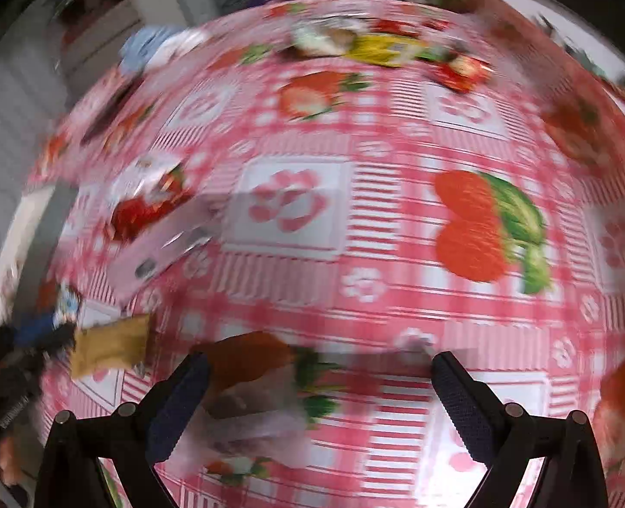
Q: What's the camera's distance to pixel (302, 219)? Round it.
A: Around 15cm
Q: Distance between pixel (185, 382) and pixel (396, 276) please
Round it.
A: Around 11cm
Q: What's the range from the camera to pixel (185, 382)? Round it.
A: Around 8cm
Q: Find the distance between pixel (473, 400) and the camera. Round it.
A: Around 7cm
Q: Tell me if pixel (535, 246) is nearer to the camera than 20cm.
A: Yes
